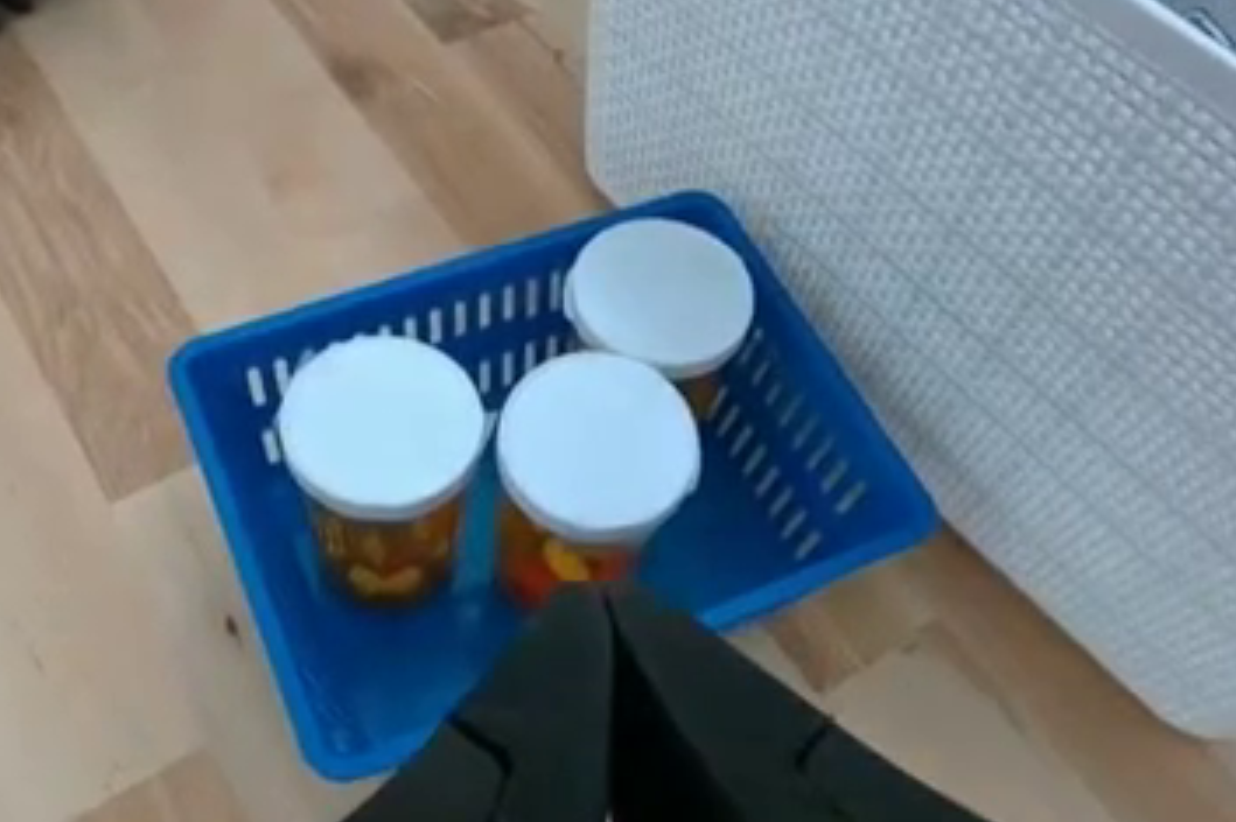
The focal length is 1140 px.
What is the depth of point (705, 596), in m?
0.31
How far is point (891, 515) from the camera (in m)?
0.27
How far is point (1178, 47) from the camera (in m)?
0.20
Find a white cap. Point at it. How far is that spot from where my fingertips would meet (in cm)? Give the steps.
Where the fingertips would meet: at (607, 629), depth ≈ 10.9 cm
White cap: at (600, 449), depth ≈ 25.4 cm
Forward = object depth - fingertip depth = 25.4 - 10.9 = 14.5 cm
Right of the fingertips ≈ 1.2 cm
Down from the fingertips ≈ -1.5 cm
Straight-line distance = sqrt(forward^2 + right^2 + down^2) = sqrt(14.5^2 + 1.2^2 + (-1.5)^2) = 14.6 cm
